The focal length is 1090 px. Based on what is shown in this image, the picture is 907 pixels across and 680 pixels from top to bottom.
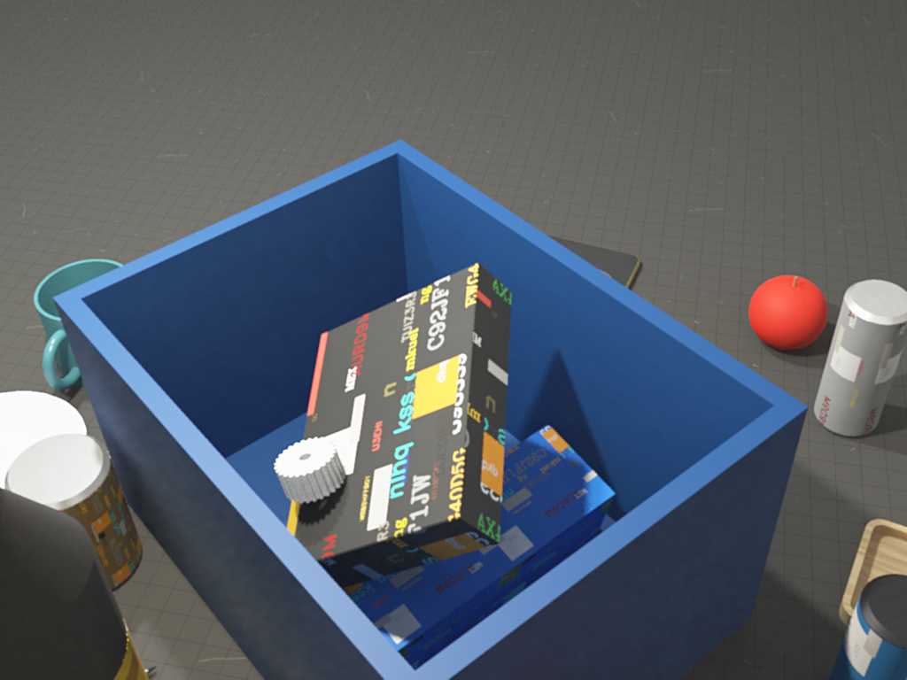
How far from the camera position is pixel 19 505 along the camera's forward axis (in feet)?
1.755

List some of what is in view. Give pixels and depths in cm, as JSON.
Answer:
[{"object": "gear", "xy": [310, 470], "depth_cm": 67.9}, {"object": "can", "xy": [863, 358], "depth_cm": 86.1}]

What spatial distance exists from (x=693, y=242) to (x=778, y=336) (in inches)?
7.42

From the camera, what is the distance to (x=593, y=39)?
4.806ft

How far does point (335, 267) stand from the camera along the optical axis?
2.916 ft

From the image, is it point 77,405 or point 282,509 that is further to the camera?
point 77,405

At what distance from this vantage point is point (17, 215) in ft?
3.940

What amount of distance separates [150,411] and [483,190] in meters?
0.623

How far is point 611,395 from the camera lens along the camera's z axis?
2.569 ft

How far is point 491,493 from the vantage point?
65.3 centimetres

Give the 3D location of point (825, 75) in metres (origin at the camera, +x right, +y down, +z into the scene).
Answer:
(0.469, -0.334, 1.374)

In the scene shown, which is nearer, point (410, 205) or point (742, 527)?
point (742, 527)

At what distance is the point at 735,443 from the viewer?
62.8 centimetres

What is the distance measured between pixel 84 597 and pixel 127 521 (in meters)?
0.271

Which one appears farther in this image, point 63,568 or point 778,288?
point 778,288

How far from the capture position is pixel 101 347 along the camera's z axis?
70.6cm

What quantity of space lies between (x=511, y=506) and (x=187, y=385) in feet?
0.895

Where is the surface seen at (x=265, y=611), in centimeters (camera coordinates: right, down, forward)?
(-11.5, 16.6, 66.5)
